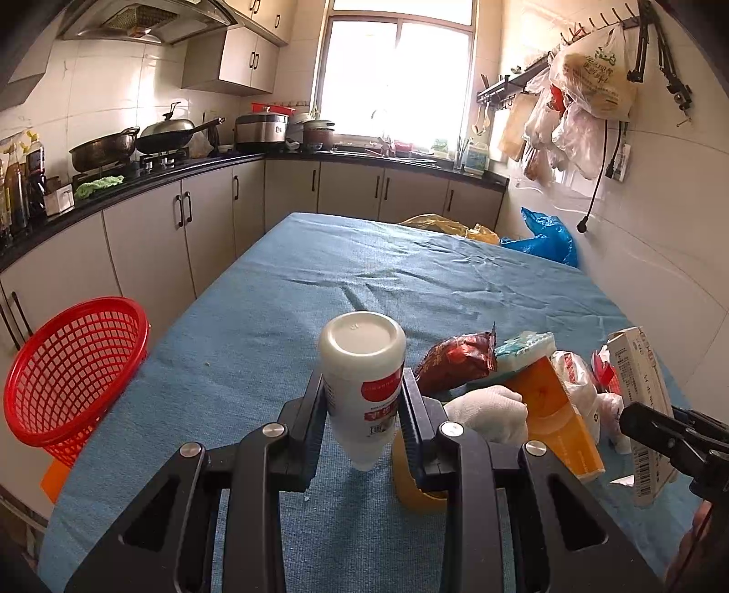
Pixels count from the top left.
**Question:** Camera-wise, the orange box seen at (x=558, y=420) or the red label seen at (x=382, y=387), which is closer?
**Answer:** The red label.

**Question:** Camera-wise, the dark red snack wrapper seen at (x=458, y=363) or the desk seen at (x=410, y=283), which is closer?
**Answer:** The dark red snack wrapper.

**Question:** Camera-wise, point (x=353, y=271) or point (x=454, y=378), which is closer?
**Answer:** Point (x=454, y=378).

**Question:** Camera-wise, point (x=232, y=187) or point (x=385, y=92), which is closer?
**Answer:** Point (x=232, y=187).

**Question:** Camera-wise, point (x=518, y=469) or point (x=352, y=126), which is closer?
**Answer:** Point (x=518, y=469).

